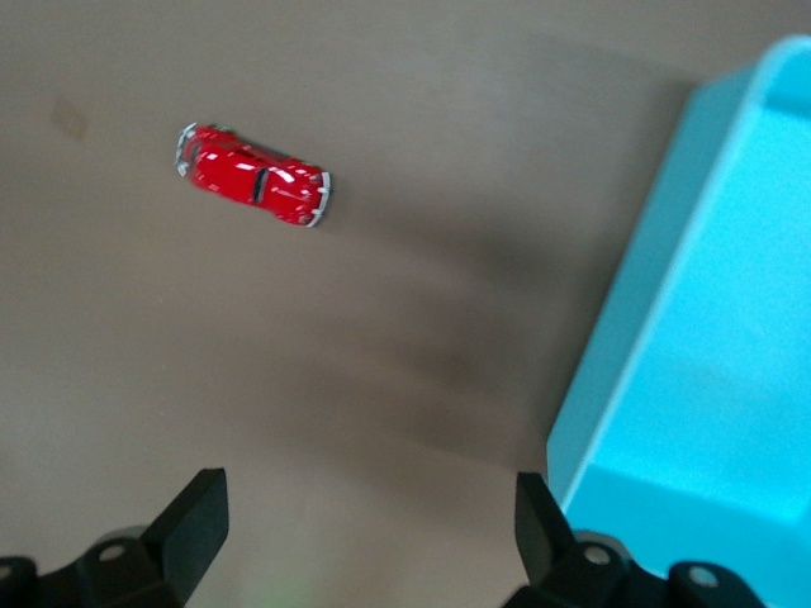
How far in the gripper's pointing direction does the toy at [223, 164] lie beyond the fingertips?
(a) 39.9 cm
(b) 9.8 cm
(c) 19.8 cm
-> (c)
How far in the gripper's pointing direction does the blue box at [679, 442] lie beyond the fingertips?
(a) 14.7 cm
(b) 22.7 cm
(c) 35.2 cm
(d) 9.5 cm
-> (b)
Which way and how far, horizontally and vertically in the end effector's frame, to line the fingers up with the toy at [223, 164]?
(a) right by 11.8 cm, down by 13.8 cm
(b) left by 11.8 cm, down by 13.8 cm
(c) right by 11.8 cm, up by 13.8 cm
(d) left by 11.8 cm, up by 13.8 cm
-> (d)
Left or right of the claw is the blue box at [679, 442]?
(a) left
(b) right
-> (b)
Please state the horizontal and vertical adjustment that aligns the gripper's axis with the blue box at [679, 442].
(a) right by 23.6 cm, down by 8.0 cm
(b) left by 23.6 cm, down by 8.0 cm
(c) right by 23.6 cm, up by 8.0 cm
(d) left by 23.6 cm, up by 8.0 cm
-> (a)
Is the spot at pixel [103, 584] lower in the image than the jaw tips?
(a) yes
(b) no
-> (a)
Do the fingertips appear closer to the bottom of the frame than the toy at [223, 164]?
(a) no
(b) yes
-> (b)
